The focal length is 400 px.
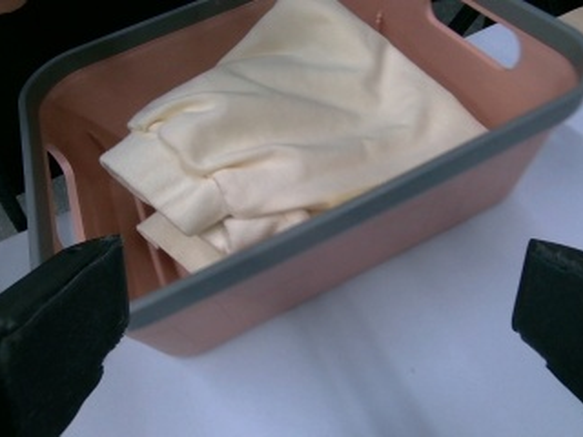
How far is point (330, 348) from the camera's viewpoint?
213 millimetres

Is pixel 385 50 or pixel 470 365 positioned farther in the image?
pixel 385 50

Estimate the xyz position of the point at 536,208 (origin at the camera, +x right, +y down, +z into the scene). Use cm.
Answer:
(14.8, -0.6, 24.3)

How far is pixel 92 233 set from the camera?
0.732ft

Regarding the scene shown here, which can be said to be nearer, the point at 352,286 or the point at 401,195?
the point at 401,195

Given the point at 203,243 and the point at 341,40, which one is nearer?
the point at 203,243

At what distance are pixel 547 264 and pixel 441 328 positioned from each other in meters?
0.148

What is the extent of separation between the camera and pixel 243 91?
21.5 centimetres

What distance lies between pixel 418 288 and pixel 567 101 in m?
0.114

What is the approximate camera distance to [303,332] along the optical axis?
0.219 metres

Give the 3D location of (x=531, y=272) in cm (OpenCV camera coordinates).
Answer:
(4.7, 1.1, 7.9)

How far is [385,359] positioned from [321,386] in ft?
0.118

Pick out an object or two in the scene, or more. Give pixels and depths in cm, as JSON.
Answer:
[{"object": "cloth", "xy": [305, 117], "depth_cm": 22.2}, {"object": "basket wall", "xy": [403, 181], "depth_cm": 15.7}]

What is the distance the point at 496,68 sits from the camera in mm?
237

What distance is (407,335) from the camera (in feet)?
0.694

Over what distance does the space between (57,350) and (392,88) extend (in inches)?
9.36

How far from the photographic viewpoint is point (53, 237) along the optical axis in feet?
0.578

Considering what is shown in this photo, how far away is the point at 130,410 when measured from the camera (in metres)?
0.208
